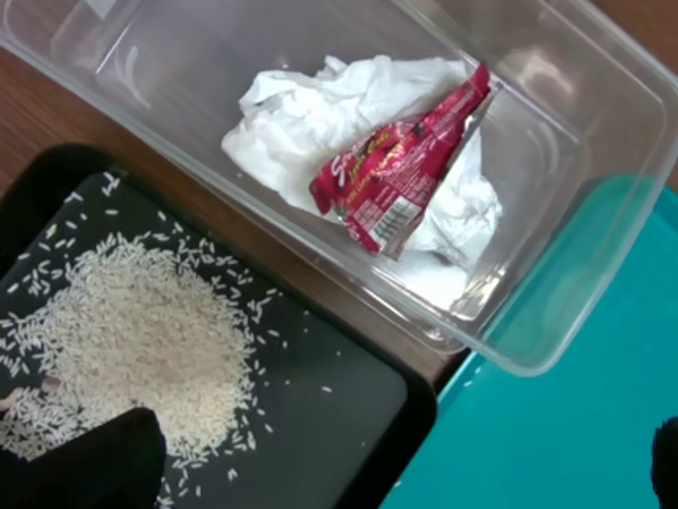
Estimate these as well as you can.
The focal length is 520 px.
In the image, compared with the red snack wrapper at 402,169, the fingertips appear lower.
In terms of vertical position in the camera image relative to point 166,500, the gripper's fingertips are further up.
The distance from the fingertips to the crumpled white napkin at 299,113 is 25 cm.
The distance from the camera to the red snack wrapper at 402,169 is 31 cm.
